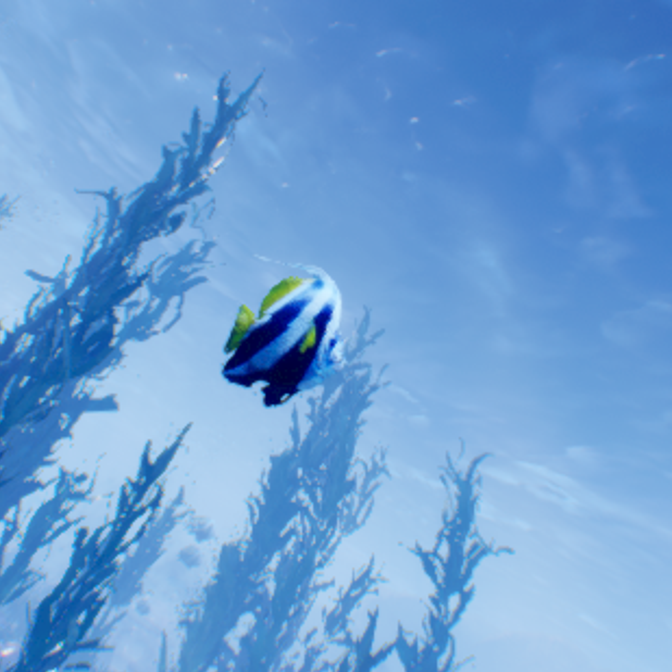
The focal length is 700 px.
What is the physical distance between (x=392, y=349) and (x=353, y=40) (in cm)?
1223

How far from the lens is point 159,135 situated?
715 inches

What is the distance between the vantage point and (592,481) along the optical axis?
2437 centimetres

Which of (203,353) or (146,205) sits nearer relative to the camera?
(146,205)

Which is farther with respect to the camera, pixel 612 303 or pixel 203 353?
pixel 203 353

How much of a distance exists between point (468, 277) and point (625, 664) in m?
41.9

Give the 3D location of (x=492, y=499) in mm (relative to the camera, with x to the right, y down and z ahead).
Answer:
(6867, 7010, 31447)

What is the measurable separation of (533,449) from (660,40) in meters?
17.0

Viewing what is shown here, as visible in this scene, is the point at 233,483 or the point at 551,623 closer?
the point at 551,623

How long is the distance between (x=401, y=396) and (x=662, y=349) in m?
11.5

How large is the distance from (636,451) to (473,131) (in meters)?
12.5

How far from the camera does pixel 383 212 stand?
16.3 m

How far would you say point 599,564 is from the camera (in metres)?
32.1

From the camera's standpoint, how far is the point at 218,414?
142 feet

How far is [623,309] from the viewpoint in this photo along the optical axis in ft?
50.2

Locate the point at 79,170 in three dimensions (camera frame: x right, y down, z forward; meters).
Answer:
(-8.48, -5.53, 22.48)

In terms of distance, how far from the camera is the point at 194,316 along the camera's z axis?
1165 inches

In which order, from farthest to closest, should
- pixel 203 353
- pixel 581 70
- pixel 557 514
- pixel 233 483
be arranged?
pixel 233 483, pixel 203 353, pixel 557 514, pixel 581 70

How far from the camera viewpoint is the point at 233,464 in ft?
184

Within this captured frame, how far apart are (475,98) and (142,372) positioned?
3565 centimetres

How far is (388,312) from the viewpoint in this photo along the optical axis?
20.7 meters

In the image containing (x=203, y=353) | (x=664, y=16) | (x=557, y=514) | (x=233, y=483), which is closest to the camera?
(x=664, y=16)

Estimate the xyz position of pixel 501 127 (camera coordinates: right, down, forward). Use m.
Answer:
(2.98, -3.81, 12.30)
